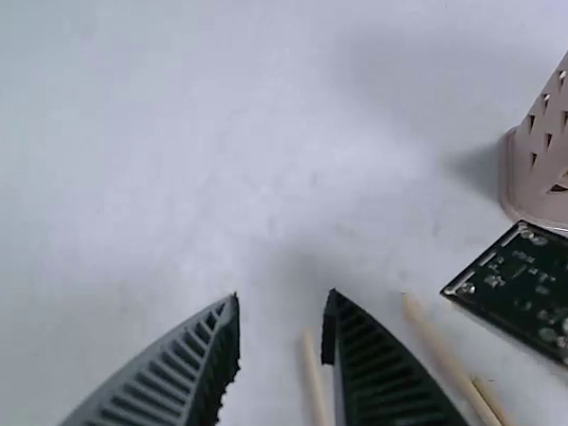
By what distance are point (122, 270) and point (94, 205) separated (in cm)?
4.6

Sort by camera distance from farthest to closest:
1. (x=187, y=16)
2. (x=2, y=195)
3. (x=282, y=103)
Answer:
1. (x=187, y=16)
2. (x=282, y=103)
3. (x=2, y=195)

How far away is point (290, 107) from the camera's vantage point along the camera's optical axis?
1.007ft

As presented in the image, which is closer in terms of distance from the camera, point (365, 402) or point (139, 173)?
point (365, 402)

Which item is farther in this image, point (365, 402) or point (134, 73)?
point (134, 73)

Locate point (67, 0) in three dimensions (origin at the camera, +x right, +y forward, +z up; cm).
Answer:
(-16.2, 35.7, 15.9)

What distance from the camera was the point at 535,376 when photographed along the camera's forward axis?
0.226 m

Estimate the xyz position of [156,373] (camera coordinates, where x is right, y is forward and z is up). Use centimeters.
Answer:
(-2.6, 9.7, -3.3)

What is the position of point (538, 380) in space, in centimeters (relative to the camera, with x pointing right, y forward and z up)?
(11.8, 22.5, -7.8)

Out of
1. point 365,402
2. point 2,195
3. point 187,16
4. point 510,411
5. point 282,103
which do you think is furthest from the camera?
point 187,16

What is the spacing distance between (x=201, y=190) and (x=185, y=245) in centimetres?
3.6

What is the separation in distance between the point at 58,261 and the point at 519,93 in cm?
29.6

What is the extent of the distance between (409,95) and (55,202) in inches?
8.89

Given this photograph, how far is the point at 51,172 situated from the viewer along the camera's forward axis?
27.9 centimetres

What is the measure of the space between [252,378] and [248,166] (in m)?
0.122

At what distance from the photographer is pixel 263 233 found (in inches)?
10.27

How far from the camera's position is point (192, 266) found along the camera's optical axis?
9.86 inches

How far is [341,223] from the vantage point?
0.870 feet

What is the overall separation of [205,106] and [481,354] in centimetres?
21.2

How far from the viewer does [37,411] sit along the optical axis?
0.213 m

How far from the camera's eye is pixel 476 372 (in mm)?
226

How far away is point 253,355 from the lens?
0.228 meters

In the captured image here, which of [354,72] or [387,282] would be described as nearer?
[387,282]
